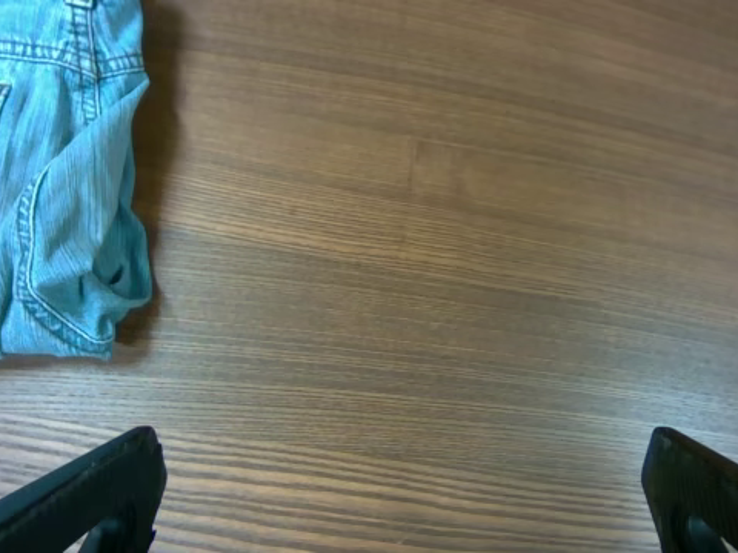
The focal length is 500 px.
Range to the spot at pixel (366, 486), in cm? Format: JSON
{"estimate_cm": 29.4}

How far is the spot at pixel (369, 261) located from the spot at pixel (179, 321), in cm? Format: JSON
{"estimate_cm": 12.2}

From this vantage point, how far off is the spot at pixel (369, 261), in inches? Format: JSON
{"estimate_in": 13.1}

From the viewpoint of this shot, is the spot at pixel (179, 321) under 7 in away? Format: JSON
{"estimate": false}

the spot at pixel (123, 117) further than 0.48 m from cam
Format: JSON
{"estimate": false}

